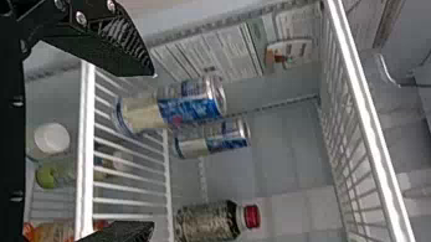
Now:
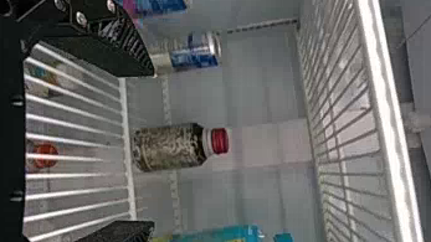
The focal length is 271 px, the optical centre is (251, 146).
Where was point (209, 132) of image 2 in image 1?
[242, 209]
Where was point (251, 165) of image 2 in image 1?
[283, 233]
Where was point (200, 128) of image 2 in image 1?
[234, 205]
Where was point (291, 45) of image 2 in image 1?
[313, 117]
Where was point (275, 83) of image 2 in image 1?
[300, 153]
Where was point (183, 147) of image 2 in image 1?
[219, 224]
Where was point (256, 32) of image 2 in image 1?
[280, 108]
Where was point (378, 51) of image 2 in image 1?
[382, 159]
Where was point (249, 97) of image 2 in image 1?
[277, 166]
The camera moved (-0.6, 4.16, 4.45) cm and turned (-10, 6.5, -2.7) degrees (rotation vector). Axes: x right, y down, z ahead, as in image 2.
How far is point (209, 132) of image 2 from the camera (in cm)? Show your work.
In image 1: (242, 209)
Lens distortion: small
Without the rotation = (242, 209) rotated by (10, -6.5, 2.7) degrees = (210, 160)
Shift in y = 160 − 132 = 28 px
Pixels from centre = 160 − 146 = 14 px
Depth = (focal length × move down − pixels from centre × move ahead) / shift = (271 × 4.16 − 14 × 4.45) / 28 = (1127.36 − 62.3) / 28 = 1065.06 / 28 = 38.0 cm
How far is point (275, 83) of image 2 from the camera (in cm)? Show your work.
In image 1: (300, 153)
Lens distortion: small
Without the rotation = (300, 153) rotated by (10, -6.5, 2.7) degrees = (270, 107)
Shift in y = 107 − 83 = 24 px
Pixels from centre = 107 − 146 = -39 px
Depth = (focal length × move down − pixels from centre × move ahead) / shift = (271 × 4.16 − (-39) × 4.45) / 24 = (1127.36 − (-173.55)) / 24 = 1300.91 / 24 = 54.2 cm
